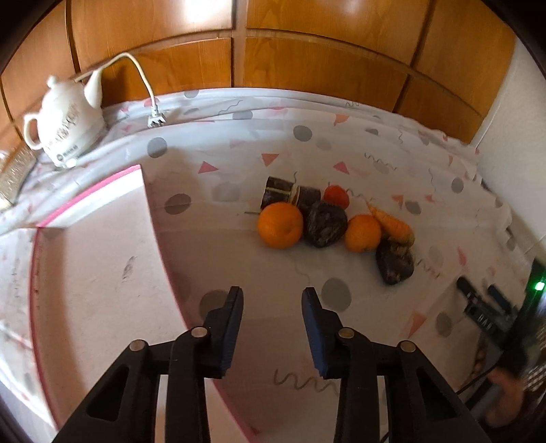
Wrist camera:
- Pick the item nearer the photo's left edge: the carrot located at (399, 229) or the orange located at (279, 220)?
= the orange
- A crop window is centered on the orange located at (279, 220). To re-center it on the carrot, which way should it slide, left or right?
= right
